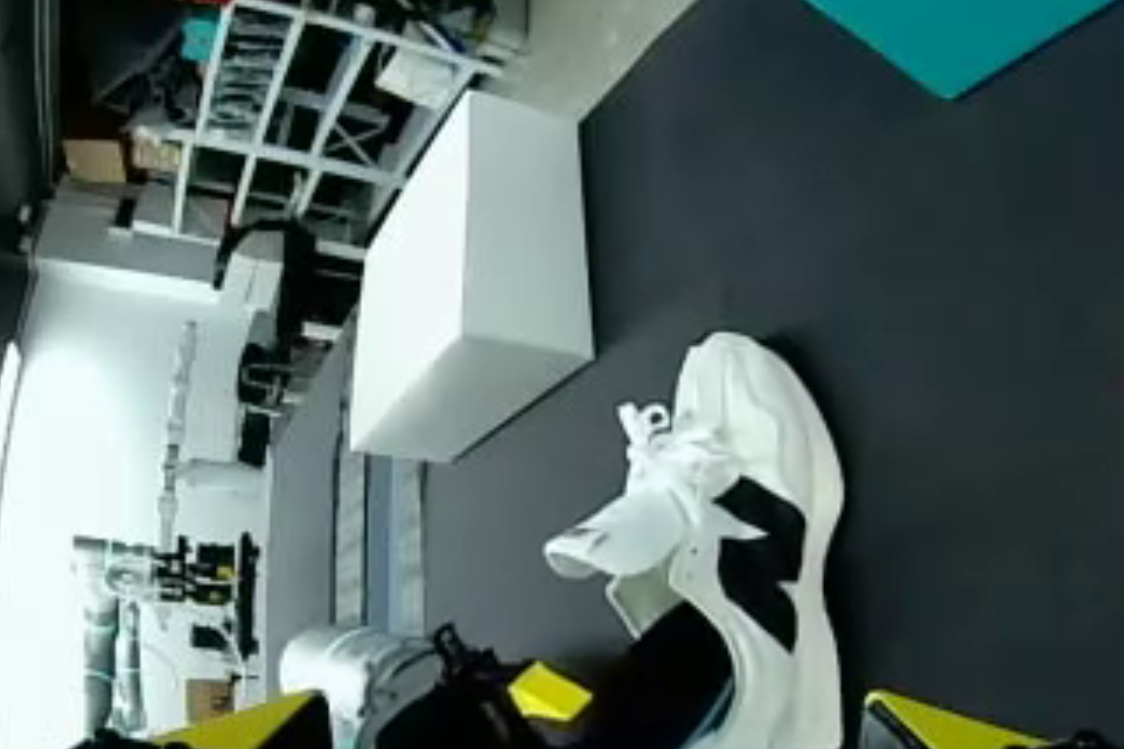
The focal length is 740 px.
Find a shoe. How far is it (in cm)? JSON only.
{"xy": [723, 523], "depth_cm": 41.8}
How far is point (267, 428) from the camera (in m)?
3.82
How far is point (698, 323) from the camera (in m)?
0.58
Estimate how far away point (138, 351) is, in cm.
407.4
